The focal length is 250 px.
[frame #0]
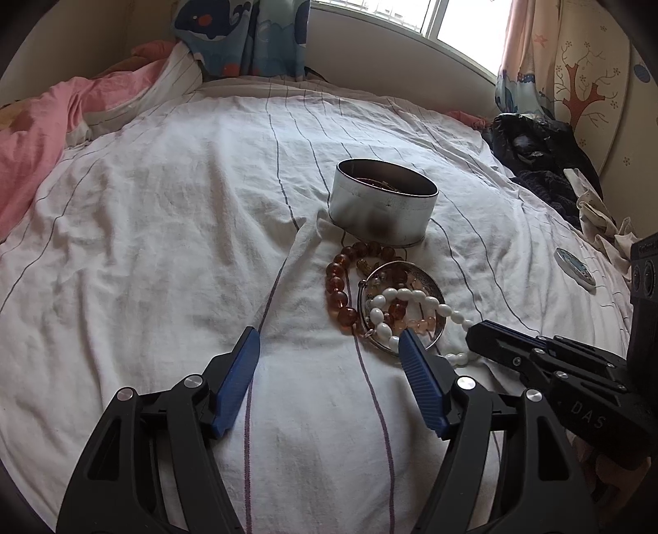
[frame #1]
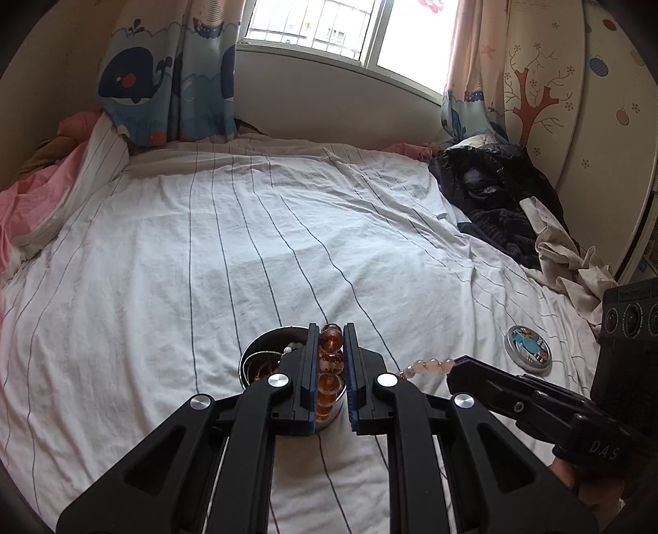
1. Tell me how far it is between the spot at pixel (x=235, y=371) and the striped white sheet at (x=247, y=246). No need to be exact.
23 cm
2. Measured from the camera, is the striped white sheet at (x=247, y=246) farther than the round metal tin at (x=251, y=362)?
yes
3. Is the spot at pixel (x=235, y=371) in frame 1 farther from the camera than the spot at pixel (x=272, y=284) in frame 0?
yes
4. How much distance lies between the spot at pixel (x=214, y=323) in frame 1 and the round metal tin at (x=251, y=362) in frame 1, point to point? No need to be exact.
9 cm
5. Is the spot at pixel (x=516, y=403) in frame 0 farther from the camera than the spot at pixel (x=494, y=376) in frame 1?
no
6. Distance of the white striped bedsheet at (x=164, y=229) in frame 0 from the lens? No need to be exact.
15 cm
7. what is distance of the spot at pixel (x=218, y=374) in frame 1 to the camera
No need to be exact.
22 cm
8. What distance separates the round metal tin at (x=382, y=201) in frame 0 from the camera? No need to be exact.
19 cm
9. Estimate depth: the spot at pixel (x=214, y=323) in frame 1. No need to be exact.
28 cm
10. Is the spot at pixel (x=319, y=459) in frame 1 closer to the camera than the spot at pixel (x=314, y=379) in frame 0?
no
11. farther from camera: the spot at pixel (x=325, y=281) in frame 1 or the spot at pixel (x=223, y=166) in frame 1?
the spot at pixel (x=223, y=166) in frame 1
